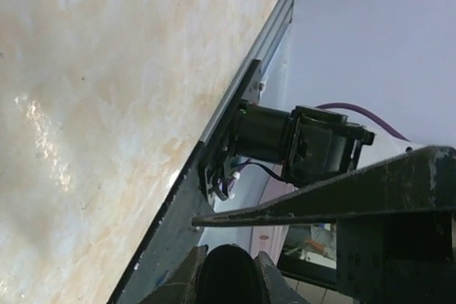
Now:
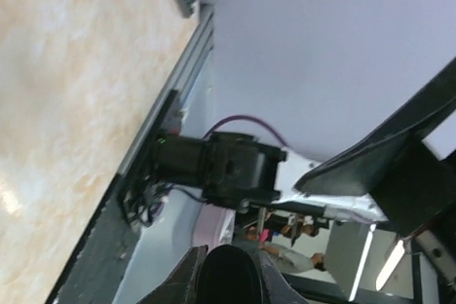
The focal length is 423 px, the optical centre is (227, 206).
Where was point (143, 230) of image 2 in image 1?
[217, 204]
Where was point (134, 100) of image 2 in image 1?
[221, 65]
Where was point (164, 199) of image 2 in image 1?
[236, 174]
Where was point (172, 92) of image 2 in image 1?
[254, 61]
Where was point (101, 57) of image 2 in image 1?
[200, 12]
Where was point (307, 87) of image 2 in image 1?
[389, 66]
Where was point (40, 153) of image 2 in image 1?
[139, 106]
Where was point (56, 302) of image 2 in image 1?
[136, 267]
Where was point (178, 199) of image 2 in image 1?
[250, 176]
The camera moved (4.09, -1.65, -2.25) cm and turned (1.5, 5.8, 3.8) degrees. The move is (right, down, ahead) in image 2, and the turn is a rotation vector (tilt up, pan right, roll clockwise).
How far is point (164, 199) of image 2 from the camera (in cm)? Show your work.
Same point in image 1: (236, 174)
Lens distortion: small
Corrected for the turn = (236, 174) rotated by (-1.5, -5.8, -3.8) degrees = (191, 186)
Parallax in x = 191 - 164 = 27 px
Pixels from centre = 191 - 227 = -36 px
Depth = (focal length × move right - pixels from centre × move ahead) / parallax = (423 × 4.09 - (-36) × (-2.25)) / 27 = (1730.07 - 81) / 27 = 1649.07 / 27 = 61.1 cm
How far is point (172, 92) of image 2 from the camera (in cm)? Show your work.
Same point in image 1: (254, 61)
Lens distortion: small
Corrected for the turn = (254, 61) rotated by (-1.5, -5.8, -3.8) degrees = (202, 73)
Parallax in x = 202 - 172 = 30 px
Pixels from centre = 202 - 227 = -25 px
Depth = (focal length × move right - pixels from centre × move ahead) / parallax = (423 × 4.09 - (-25) × (-2.25)) / 30 = (1730.07 - 56.25) / 30 = 1673.82 / 30 = 55.8 cm
